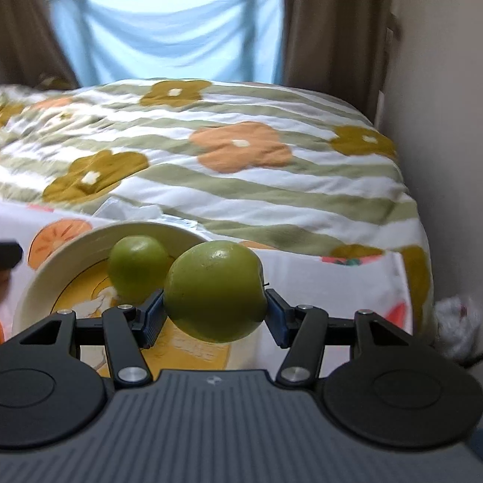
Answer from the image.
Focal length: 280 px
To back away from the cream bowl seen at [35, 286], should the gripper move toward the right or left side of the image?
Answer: right
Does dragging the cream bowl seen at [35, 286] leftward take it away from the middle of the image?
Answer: yes
